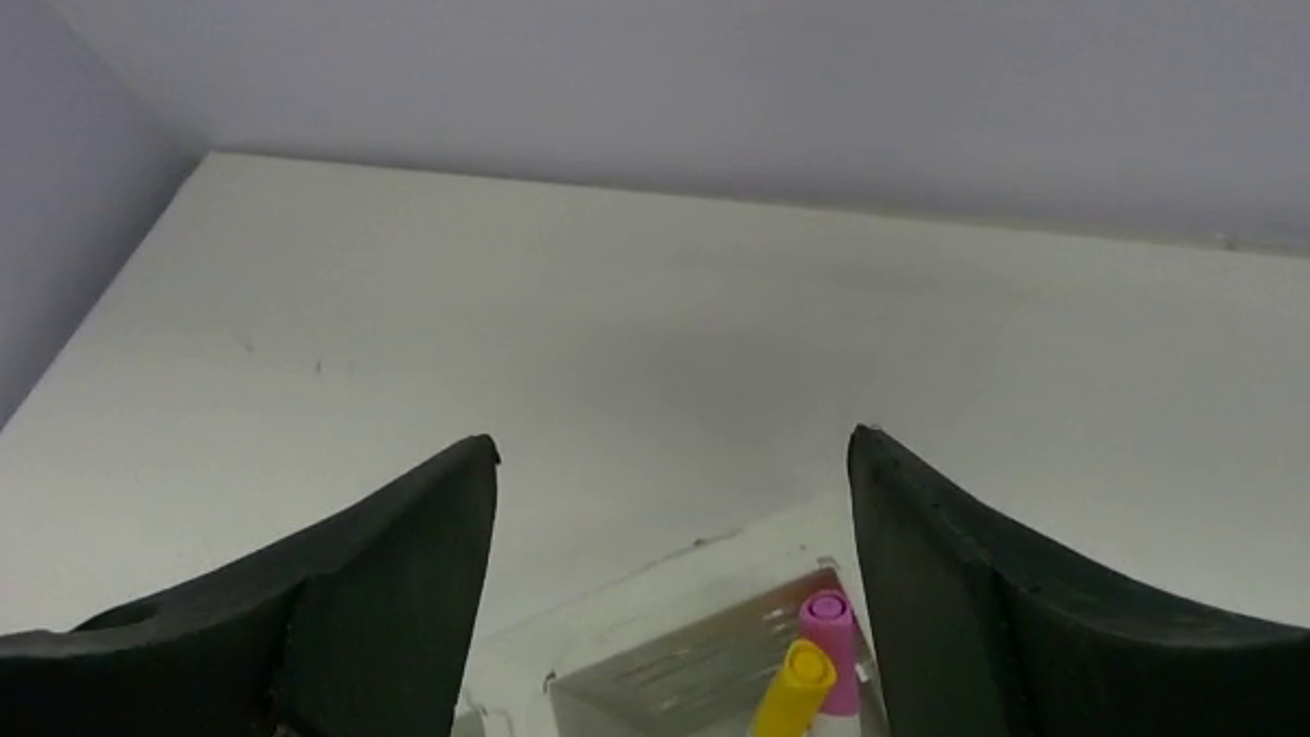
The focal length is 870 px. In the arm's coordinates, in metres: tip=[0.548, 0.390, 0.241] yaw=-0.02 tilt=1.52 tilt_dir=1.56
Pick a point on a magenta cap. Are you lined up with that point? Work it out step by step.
Magenta cap: at (827, 622)
Where the gripper would land if lowered vertically: (749, 601)
Gap right in the picture ≈ 0.018 m
Gap up in the picture ≈ -0.008 m
Picture right, in the arm's axes = (cos(yaw), sin(yaw)) = (cos(-0.02), sin(-0.02)) = (1.000, -0.020)
Picture up, in the arm's axes = (-sin(yaw), cos(yaw)) = (0.020, 1.000)
Move = gap right × picture right + gap up × picture up = 0.018 × (1.000, -0.020) + (-0.008) × (0.020, 1.000) = (0.018, -0.008) m
New position = tip + move = (0.548, 0.390) + (0.018, -0.008) = (0.566, 0.382) m
Distance to move = √(0.018² + (-0.008)²) = 0.01970 m
Lined up (within 0.02 m)? 0.01970 < 0.02, so yes
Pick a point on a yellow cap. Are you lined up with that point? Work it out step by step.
Yellow cap: at (794, 690)
Where the gripper would land if lowered vertically: (749, 601)
Gap right in the picture ≈ 0.009 m
Gap up in the picture ≈ -0.021 m
Picture right, in the arm's axes = (cos(yaw), sin(yaw)) = (cos(-0.02), sin(-0.02)) = (1.000, -0.020)
Picture up, in the arm's axes = (-sin(yaw), cos(yaw)) = (0.020, 1.000)
Move = gap right × picture right + gap up × picture up = 0.009 × (1.000, -0.020) + (-0.021) × (0.020, 1.000) = (0.009, -0.021) m
New position = tip + move = (0.548, 0.390) + (0.009, -0.021) = (0.557, 0.369) m
Distance to move = √(0.009² + (-0.021)²) = 0.023 m
Lined up (within 0.02 m)? 0.023 ≥ 0.02, so no
